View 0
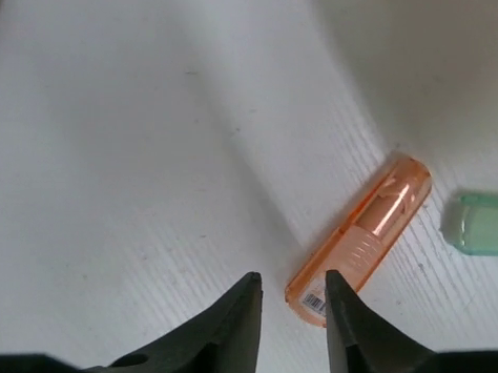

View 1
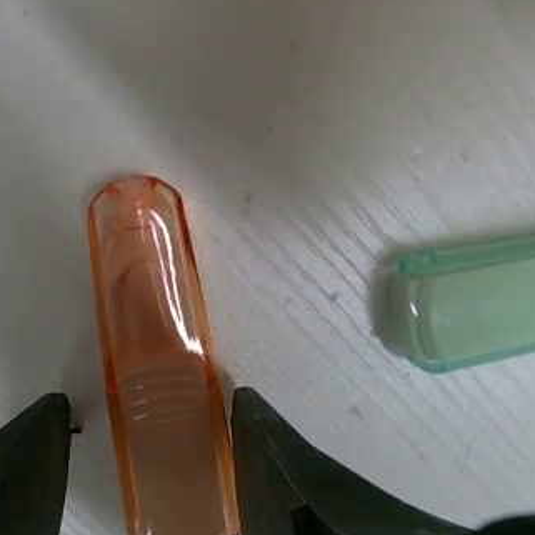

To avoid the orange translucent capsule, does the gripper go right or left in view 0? Left
